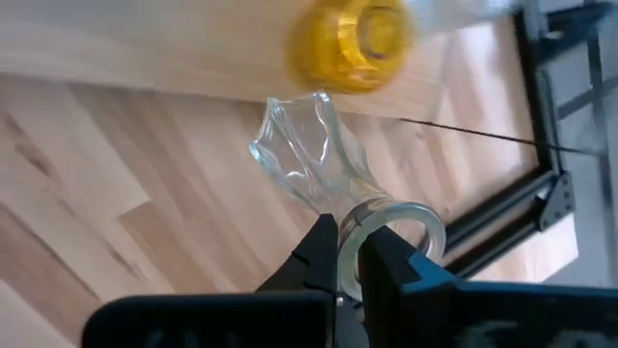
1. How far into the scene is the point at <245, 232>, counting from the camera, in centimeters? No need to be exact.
31 cm
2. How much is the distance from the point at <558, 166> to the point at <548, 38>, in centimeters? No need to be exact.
16 cm
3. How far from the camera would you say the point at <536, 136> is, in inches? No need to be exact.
15 in
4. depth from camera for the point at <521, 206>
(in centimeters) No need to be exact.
40 cm
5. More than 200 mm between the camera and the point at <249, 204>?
Yep
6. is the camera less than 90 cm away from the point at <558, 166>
Yep
